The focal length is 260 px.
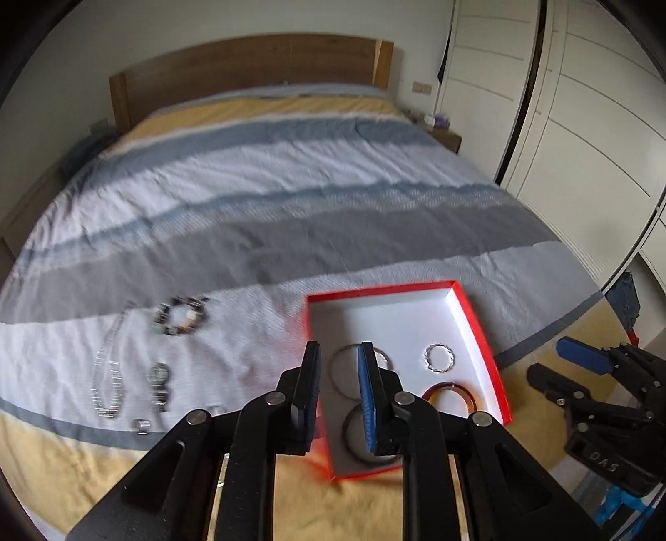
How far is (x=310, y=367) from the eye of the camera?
9.9 cm

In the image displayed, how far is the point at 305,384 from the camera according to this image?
88mm

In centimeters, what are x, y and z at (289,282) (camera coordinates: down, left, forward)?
(-0.1, 6.8, 35.1)

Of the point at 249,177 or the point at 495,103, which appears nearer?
the point at 249,177

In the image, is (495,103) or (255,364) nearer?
(255,364)

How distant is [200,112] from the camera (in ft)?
2.982

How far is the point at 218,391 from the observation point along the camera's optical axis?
9.51 inches

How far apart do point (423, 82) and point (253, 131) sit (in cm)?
150.0

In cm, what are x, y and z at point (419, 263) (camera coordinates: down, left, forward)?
(-3.1, -12.9, 39.6)

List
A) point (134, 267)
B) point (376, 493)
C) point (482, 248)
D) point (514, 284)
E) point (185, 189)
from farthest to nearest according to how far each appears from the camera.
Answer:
point (185, 189) > point (482, 248) > point (514, 284) > point (134, 267) > point (376, 493)

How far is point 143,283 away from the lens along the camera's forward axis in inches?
12.92

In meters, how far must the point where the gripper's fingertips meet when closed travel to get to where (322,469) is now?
0.163

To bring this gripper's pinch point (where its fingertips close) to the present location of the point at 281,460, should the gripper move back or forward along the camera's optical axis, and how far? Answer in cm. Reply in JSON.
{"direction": "forward", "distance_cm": 7.3}

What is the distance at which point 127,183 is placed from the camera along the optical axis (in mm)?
557

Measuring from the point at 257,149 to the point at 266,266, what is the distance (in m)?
0.518

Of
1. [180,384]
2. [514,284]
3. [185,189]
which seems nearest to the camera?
[180,384]

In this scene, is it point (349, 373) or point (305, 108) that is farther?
point (305, 108)

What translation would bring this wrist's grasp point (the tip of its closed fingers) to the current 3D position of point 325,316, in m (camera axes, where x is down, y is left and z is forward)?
(0.007, 0.017, 0.191)

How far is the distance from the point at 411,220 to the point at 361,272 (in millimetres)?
183

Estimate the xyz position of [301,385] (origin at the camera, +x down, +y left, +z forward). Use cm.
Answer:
(3.7, 1.4, 8.7)

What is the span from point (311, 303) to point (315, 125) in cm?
87.4

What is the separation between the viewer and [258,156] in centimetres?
64.3

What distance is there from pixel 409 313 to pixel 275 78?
63.62 inches

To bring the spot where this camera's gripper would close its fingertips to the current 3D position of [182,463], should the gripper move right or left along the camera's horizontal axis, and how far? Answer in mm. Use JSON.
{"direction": "left", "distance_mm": 41}

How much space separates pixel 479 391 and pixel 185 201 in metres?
0.641

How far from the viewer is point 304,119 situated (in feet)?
3.088

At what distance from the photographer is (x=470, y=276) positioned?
39.0cm
